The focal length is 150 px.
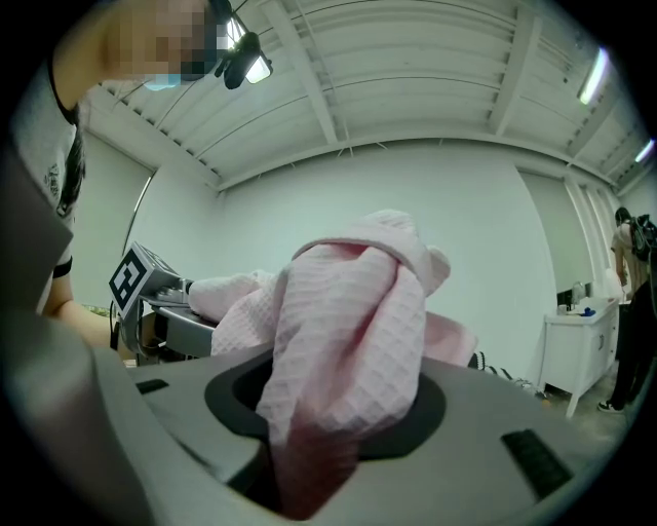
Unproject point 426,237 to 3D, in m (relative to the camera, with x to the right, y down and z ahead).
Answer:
(0.804, -0.199, 1.169)

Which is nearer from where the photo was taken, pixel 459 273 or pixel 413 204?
pixel 459 273

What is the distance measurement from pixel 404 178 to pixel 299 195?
1.115 m

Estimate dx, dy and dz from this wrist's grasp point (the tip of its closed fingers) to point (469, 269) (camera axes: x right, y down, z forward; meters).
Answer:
(1.128, 0.012, 0.895)

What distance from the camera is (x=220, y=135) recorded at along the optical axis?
4.149 ft

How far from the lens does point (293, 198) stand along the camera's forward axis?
162.6 centimetres

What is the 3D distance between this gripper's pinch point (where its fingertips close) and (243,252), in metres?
1.827

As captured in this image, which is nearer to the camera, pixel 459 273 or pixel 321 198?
pixel 459 273

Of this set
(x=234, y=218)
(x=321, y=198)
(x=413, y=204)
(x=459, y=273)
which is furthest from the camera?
(x=234, y=218)

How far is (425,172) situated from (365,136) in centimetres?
71.3

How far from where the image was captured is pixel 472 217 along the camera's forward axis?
1.080 m

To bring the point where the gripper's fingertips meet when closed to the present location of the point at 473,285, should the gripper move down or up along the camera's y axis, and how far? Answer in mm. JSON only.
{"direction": "down", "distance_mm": 132}

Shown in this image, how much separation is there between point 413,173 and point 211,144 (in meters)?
2.344

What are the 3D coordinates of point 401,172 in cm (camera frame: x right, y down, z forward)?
(72.3, -90.5, 136.1)

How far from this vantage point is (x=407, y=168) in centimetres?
135.2

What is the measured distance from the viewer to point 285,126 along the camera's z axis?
132.5 cm

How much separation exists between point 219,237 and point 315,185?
4.781ft

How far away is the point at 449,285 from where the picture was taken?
103.0 cm

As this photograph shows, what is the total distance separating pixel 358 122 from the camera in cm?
126.2

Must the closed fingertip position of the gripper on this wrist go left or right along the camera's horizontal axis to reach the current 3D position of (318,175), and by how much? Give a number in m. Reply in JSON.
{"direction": "left", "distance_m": 0.122}

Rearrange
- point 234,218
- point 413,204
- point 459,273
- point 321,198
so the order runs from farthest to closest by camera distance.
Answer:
point 234,218 > point 321,198 > point 413,204 > point 459,273

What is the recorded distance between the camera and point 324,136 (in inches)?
57.41

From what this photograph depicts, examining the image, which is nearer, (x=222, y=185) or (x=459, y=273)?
(x=459, y=273)

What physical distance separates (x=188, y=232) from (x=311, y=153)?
1.813 metres

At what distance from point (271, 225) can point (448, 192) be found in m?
1.828

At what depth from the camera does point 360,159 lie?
4.980 ft

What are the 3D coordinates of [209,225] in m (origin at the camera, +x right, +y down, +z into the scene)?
(-1.721, -0.517, 1.869)
